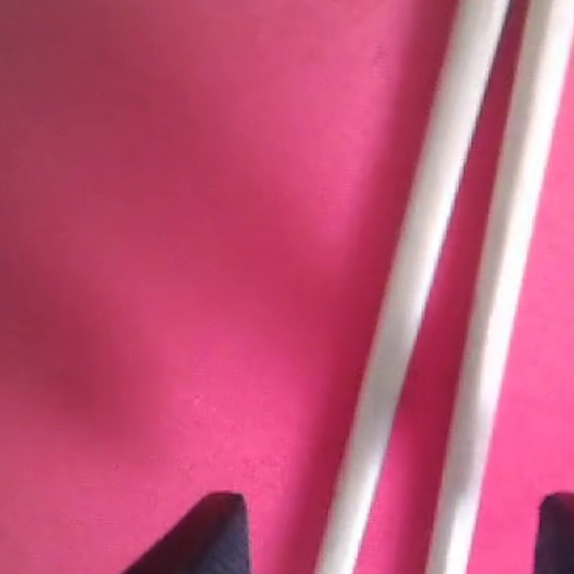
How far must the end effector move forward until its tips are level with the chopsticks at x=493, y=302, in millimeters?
16 millimeters
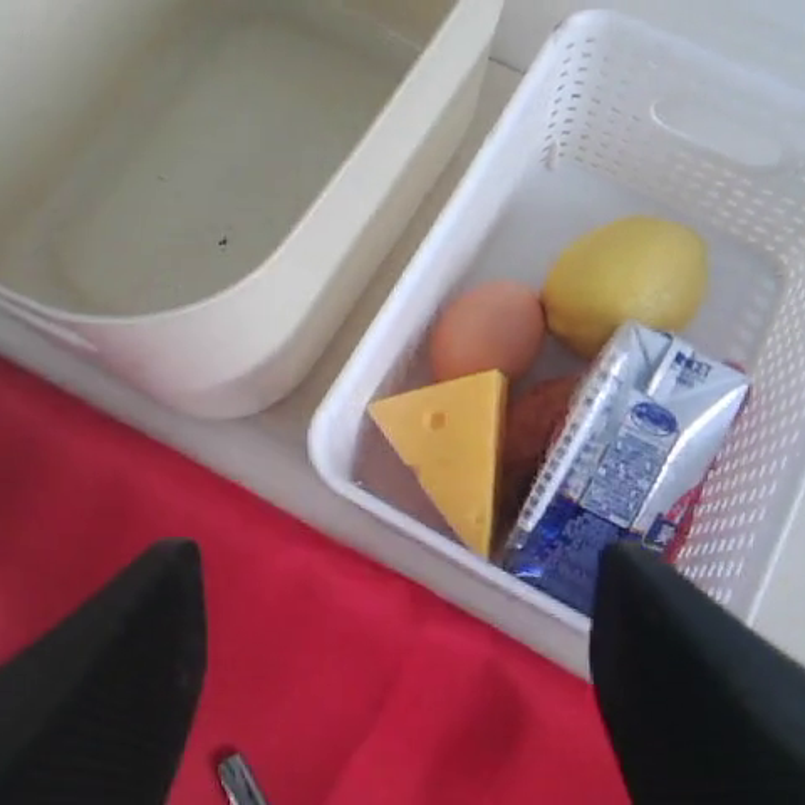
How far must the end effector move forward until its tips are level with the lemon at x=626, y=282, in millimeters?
205 millimeters
